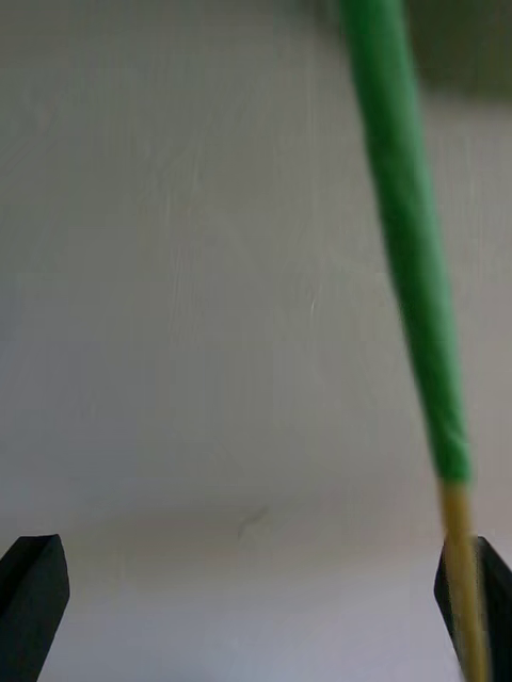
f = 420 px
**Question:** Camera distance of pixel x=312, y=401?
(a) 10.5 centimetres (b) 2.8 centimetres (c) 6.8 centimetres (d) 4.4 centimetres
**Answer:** (a)

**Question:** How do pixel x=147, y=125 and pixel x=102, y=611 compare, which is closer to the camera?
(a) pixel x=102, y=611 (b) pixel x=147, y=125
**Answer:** (b)

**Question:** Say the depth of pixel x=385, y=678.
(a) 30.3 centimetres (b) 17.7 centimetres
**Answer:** (b)

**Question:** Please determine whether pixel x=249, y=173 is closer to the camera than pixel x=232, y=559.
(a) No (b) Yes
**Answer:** (b)

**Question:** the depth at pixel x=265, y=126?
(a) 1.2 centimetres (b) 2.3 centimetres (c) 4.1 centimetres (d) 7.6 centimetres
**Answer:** (d)

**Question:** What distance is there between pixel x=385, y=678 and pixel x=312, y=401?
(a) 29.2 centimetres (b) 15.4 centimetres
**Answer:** (b)

